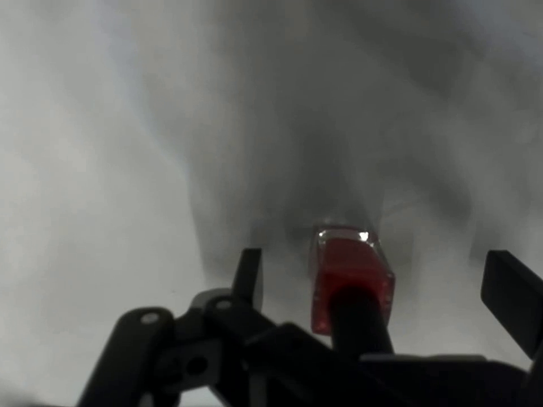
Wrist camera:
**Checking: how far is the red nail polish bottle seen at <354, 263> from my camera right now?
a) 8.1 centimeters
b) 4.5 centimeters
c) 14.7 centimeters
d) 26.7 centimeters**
c

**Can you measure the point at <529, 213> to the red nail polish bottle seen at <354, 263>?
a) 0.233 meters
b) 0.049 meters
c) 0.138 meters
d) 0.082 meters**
d

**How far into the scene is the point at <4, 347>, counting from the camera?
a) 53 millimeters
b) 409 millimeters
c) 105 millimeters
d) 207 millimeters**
d

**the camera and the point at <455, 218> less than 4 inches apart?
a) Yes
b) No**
b

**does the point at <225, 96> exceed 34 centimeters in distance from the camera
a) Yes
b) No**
b

